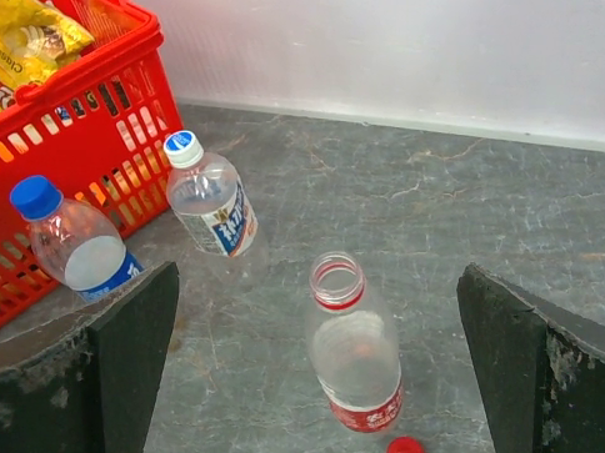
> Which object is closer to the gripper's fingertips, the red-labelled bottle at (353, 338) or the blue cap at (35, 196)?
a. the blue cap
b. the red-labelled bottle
b. the red-labelled bottle
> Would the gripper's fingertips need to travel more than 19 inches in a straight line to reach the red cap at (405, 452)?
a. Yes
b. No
b. No
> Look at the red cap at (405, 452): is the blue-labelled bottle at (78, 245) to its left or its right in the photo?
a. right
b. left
b. left
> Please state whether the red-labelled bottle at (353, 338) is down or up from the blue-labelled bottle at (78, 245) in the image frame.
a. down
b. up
a. down
